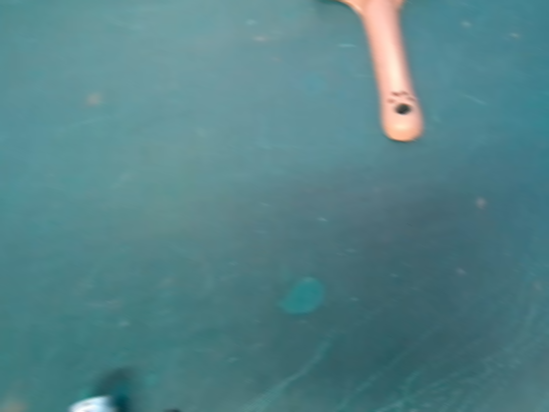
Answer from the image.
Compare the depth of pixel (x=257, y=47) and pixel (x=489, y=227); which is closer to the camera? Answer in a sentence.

Between pixel (x=257, y=47) and pixel (x=489, y=227), the one that comes first in depth is pixel (x=489, y=227).

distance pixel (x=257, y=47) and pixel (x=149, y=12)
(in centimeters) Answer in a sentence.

In the real scene, pixel (x=257, y=47) and pixel (x=149, y=12) are separated by 8 cm, point to point.

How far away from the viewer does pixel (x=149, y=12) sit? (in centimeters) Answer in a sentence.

From the viewpoint of this photo, pixel (x=149, y=12) is 28 cm away.

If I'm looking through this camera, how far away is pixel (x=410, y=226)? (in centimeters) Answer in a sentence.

In camera coordinates, pixel (x=410, y=226) has a depth of 19 cm.

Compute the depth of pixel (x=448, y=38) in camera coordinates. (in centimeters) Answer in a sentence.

Along the camera's viewing axis, pixel (x=448, y=38) is 23 cm out.

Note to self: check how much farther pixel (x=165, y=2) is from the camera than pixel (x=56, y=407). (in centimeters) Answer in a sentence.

Pixel (x=165, y=2) is more remote from the camera than pixel (x=56, y=407) by 9 cm.

